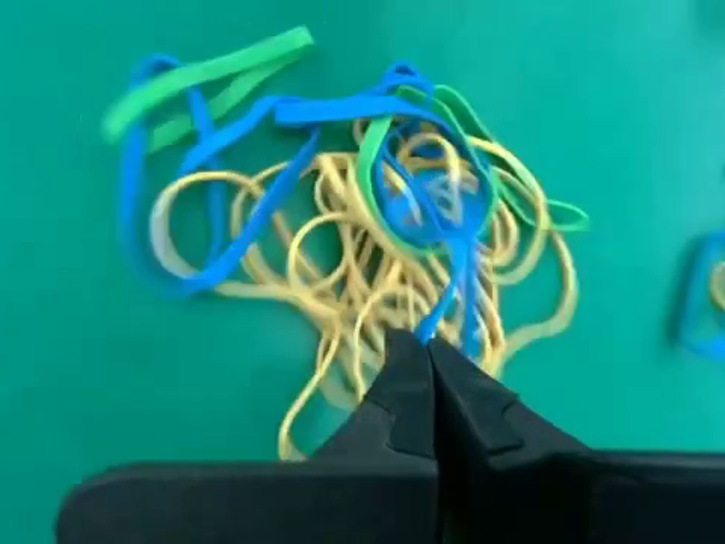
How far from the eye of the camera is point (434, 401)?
0.079 m

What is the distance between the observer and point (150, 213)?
157 mm

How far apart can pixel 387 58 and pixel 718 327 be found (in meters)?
0.186

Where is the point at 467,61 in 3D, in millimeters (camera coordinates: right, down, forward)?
(44, -89, 205)

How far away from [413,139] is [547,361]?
97mm

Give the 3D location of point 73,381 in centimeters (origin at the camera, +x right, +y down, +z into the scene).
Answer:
(-8.2, 3.1, 14.2)

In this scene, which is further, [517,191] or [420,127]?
[517,191]

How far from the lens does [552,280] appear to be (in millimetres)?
194

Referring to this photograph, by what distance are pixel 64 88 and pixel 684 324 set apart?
254mm

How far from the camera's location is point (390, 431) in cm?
6.5

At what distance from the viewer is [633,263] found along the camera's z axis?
0.683ft

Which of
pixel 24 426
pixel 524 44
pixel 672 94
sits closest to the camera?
pixel 24 426

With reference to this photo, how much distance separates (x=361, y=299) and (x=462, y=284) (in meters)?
0.035

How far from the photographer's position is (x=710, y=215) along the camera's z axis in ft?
0.747

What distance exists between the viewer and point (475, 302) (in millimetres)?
169

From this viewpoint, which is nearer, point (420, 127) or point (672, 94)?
point (420, 127)

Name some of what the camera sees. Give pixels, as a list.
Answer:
- blue rubber band (455,287)

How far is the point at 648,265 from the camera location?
210mm
